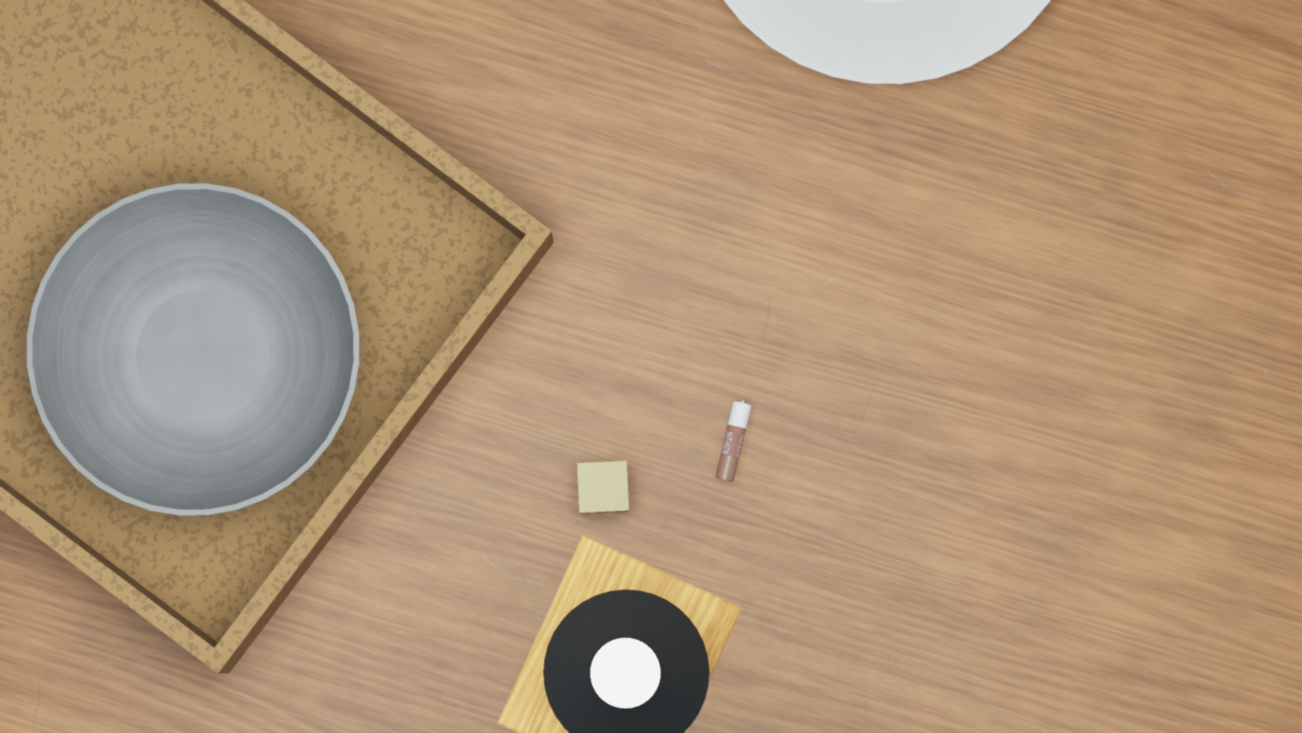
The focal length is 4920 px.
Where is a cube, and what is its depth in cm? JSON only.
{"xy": [603, 487], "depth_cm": 271.2}
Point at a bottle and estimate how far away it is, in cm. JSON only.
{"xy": [626, 666], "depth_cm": 212.8}
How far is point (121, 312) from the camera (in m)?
2.733
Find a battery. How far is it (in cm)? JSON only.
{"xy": [733, 441], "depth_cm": 273.0}
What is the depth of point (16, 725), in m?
2.730
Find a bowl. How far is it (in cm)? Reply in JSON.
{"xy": [192, 349], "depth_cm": 273.6}
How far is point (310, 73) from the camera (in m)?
2.679
